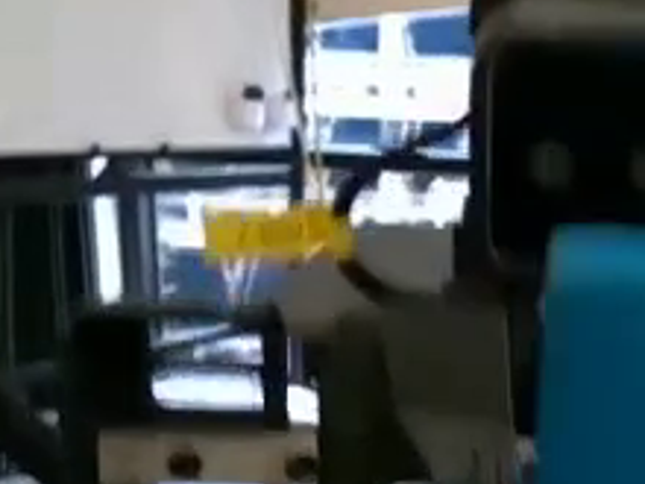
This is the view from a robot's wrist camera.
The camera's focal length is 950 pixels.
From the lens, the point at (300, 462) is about 18.4 cm away.
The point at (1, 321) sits 288.1 cm from the camera.
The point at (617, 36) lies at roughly 16.6 cm from the camera.
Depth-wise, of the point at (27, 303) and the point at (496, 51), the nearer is the point at (496, 51).
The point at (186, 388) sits 19.1 cm from the camera.
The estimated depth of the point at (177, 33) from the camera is 294.5 cm.
